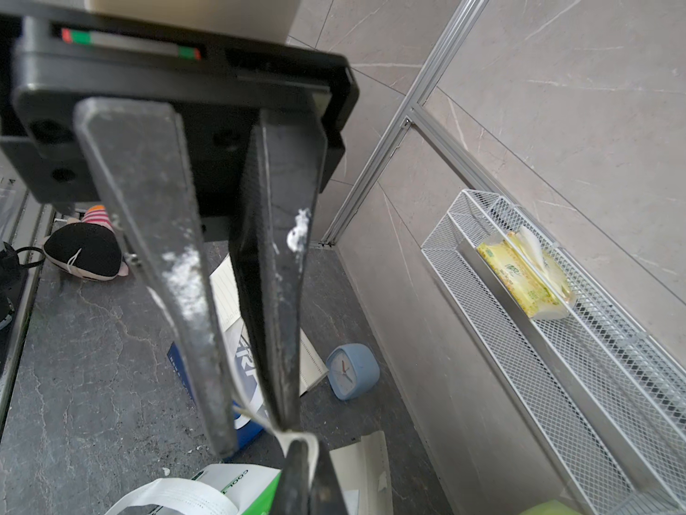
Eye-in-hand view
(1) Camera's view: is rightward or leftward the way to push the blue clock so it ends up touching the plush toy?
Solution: leftward
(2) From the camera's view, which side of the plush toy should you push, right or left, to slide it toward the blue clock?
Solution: left
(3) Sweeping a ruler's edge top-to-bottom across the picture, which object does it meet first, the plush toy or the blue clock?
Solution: the plush toy
